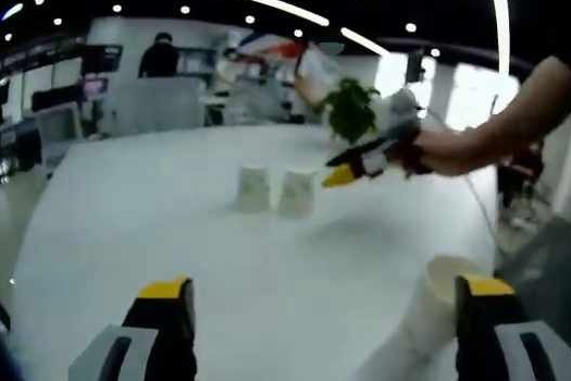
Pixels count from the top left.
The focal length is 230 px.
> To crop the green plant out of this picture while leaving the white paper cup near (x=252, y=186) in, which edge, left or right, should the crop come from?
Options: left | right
right
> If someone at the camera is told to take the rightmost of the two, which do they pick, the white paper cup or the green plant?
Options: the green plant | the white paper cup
the green plant
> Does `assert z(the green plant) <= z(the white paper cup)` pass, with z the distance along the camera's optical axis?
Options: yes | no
no
